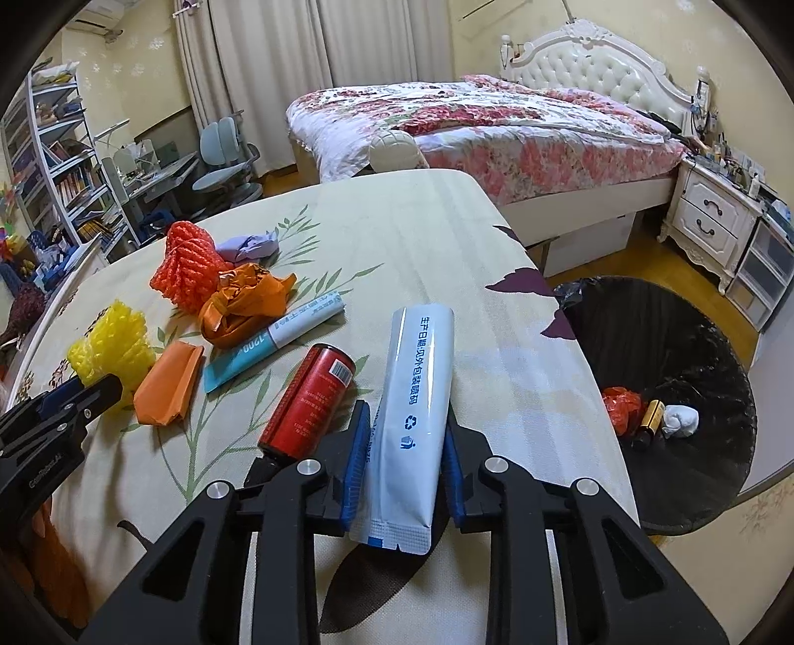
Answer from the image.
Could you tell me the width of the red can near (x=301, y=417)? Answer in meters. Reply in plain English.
The red can near (x=301, y=417) is roughly 0.022 m across.
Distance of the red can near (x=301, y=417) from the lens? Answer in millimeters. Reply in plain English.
The z-distance from the camera to the red can near (x=301, y=417) is 111 mm.
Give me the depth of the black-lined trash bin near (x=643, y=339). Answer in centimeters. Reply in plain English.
Along the camera's viewing axis, the black-lined trash bin near (x=643, y=339) is 26.8 cm out.
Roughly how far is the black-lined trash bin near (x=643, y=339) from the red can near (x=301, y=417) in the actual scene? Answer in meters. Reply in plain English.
The segment joining the black-lined trash bin near (x=643, y=339) and the red can near (x=301, y=417) has a length of 0.354 m.
